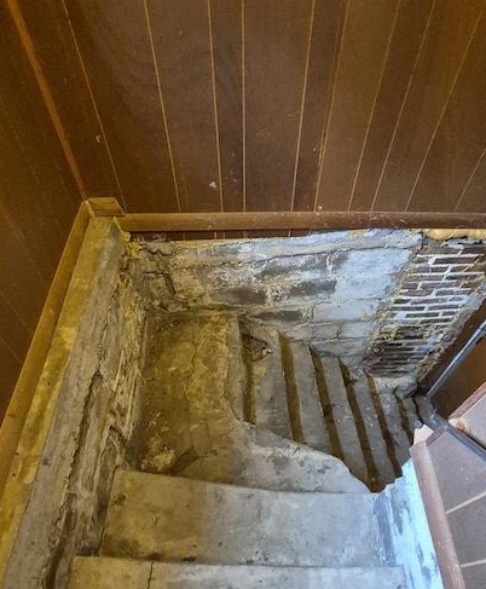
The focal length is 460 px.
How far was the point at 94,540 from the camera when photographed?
1699mm

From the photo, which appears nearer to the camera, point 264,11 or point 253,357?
point 264,11

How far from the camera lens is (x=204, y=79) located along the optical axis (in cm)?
160

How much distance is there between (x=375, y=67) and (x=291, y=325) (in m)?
1.71

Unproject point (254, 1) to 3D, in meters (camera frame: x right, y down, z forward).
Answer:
(0.03, -0.83, 1.42)

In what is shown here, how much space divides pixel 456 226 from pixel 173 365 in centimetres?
163

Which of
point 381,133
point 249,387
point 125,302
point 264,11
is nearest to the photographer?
point 264,11

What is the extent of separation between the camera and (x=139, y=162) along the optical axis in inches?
73.3

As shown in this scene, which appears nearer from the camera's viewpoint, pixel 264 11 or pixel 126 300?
pixel 264 11

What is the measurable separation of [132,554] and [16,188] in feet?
4.53

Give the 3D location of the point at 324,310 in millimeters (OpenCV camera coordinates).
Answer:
(497, 106, 2820)

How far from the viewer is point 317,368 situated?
10.7ft

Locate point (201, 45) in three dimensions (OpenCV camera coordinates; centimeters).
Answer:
(-13, -76, 151)

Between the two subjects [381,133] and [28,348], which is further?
[381,133]

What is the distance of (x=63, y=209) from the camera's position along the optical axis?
1.77 meters

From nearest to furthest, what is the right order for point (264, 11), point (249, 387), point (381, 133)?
point (264, 11) < point (381, 133) < point (249, 387)

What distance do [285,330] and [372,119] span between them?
1.60m

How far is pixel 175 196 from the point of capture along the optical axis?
2017 mm

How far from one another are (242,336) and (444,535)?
5.95 feet

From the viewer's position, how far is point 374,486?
2.81 metres

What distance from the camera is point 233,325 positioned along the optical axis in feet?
9.21

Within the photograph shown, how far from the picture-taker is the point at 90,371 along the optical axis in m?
1.74

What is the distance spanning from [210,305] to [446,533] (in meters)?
1.79
